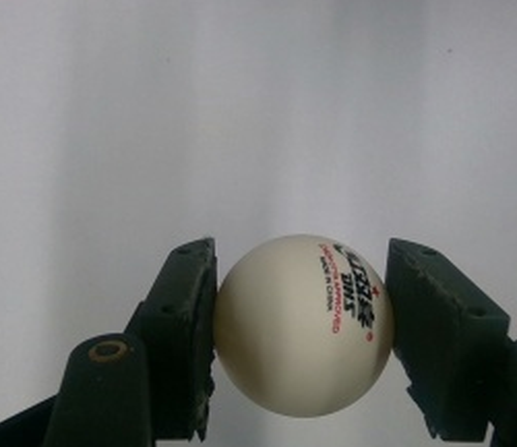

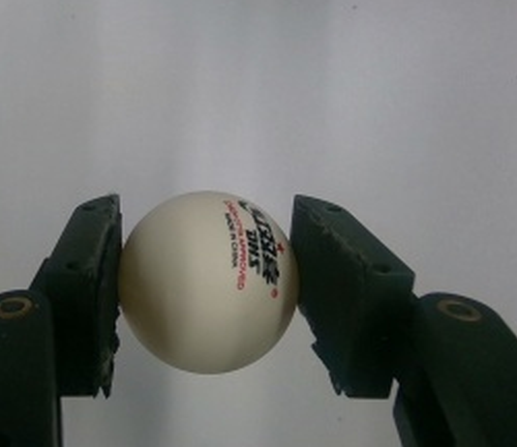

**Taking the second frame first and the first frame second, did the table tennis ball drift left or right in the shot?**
right

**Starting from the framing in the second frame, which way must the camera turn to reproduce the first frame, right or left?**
left

